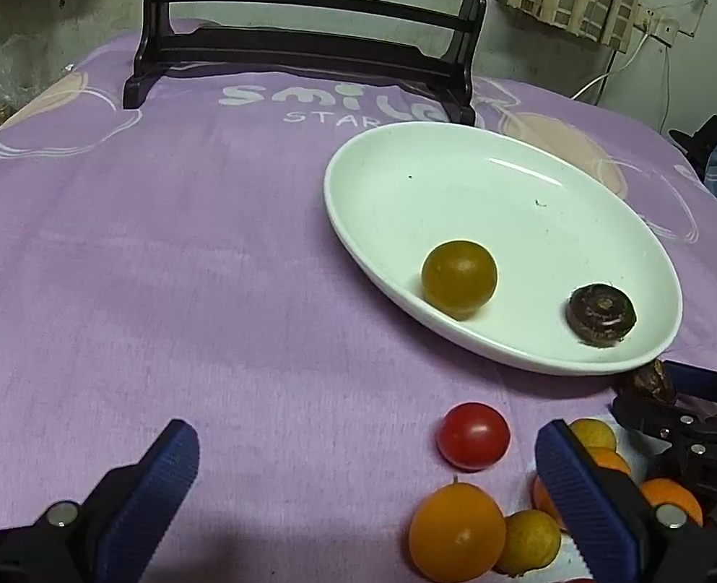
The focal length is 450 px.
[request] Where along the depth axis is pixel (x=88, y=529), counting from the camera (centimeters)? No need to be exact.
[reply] 6 cm
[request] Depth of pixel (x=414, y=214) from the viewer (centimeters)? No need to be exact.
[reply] 30 cm
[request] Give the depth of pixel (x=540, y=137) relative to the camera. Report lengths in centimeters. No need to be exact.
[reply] 45 cm
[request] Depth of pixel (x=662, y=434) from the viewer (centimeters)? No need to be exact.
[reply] 17 cm
